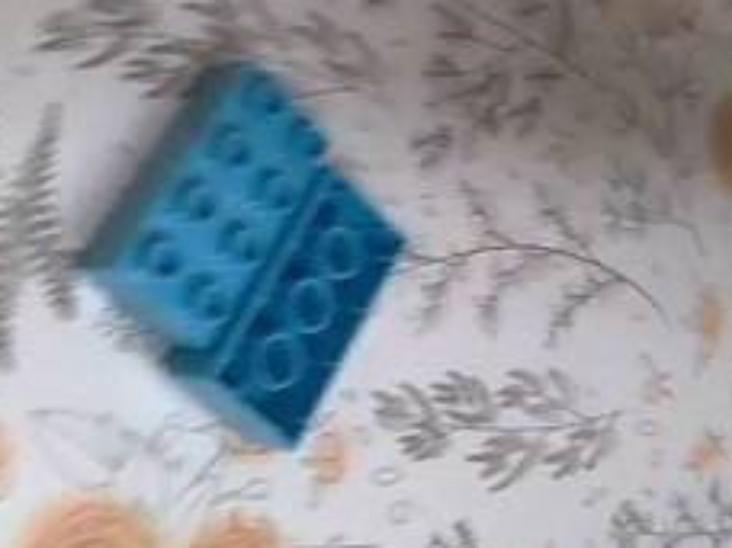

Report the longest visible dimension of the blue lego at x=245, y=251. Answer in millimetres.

64

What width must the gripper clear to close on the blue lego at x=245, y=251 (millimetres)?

38

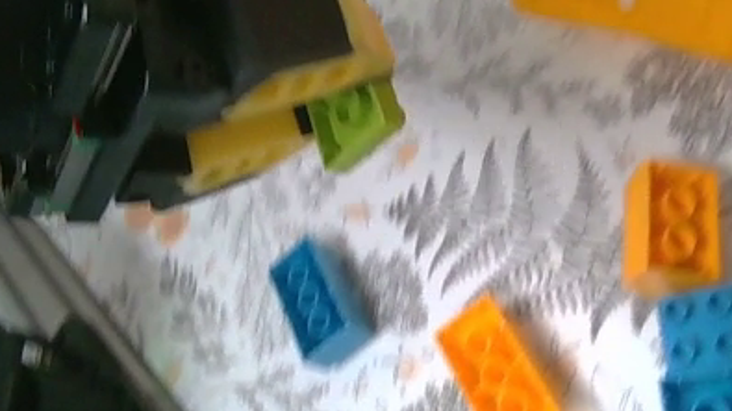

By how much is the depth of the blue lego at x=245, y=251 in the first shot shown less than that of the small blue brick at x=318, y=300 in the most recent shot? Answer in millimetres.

75

